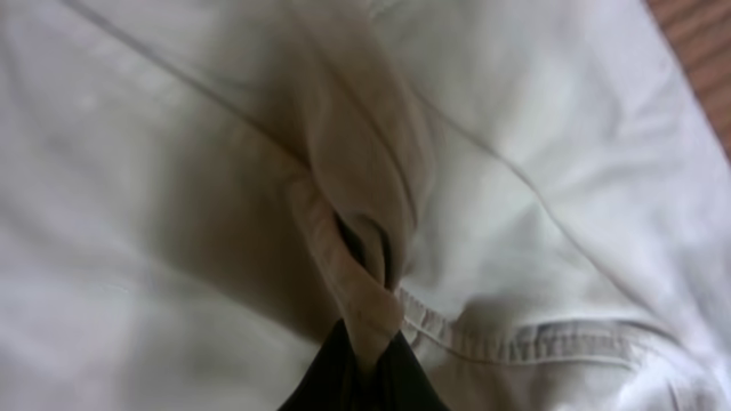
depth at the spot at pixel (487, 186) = 128 mm
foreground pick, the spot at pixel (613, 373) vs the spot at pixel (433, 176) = the spot at pixel (433, 176)
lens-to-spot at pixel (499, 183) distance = 128 mm
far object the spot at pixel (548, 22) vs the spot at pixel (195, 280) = the spot at pixel (195, 280)
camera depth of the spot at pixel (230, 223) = 131 mm
